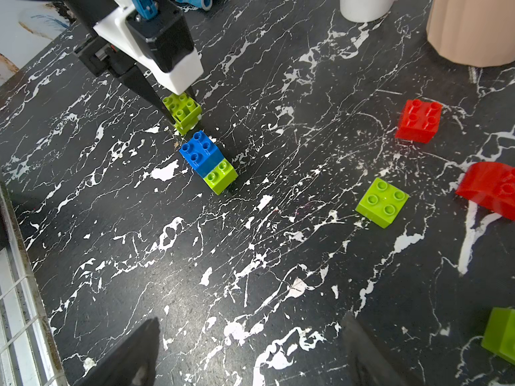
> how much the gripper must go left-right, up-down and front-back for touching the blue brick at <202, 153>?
Reaching the blue brick at <202, 153> means the fingers travel 2.0 inches left, 1.1 inches up and 6.2 inches forward.
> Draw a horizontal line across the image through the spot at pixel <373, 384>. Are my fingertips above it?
Yes.
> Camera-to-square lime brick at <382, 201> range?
From where the picture was taken, the square lime brick at <382, 201> is about 8.2 inches away.
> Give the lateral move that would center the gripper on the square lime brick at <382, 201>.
The off-center distance of the square lime brick at <382, 201> from the gripper centerline is 4.7 inches right.
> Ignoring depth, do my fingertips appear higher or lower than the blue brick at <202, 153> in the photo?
The fingertips are lower in the photo.
